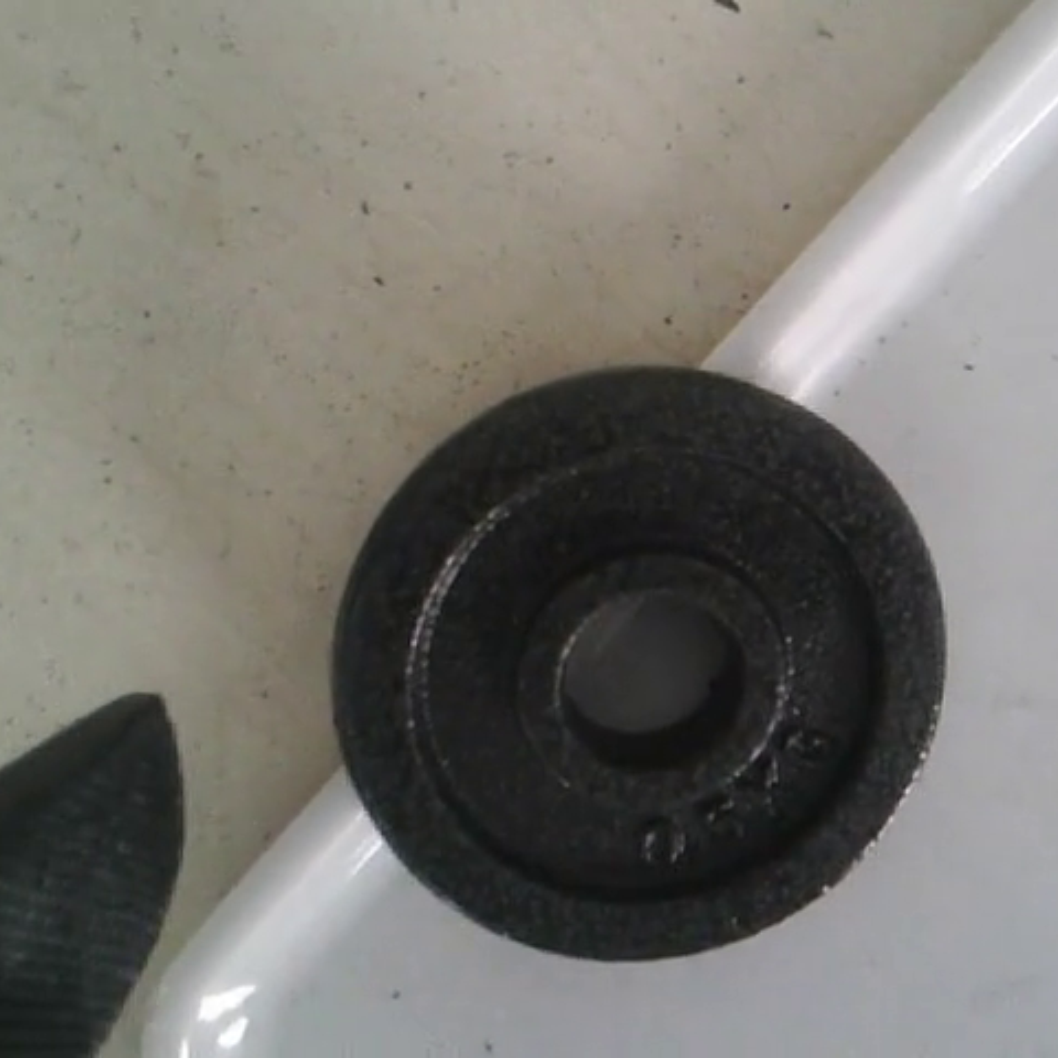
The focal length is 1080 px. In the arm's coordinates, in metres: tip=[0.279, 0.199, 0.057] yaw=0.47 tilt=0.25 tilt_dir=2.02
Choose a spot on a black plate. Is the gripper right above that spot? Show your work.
Black plate: at (640, 664)
Spot straight below the gripper: (634, 648)
Offset right in the image ≈ 0.001 m
Offset up in the image ≈ -0.003 m
Image right, in the arm's axes = (cos(yaw), sin(yaw)) = (cos(0.47), sin(0.47)) = (0.892, 0.453)
Image up, in the arm's axes = (-sin(yaw), cos(yaw)) = (-0.453, 0.892)
Move = offset right × image right + offset up × image up = 0.001 × (0.892, 0.453) + (-0.003) × (-0.453, 0.892) = (0.002, -0.002) m
Target = tip + move = (0.279, 0.199) + (0.002, -0.002) = (0.281, 0.197) m
Distance to move = √(0.002² + (-0.002)²) = 0.003 m
Lined up (within 0.02 m)? 0.003 < 0.02, so yes
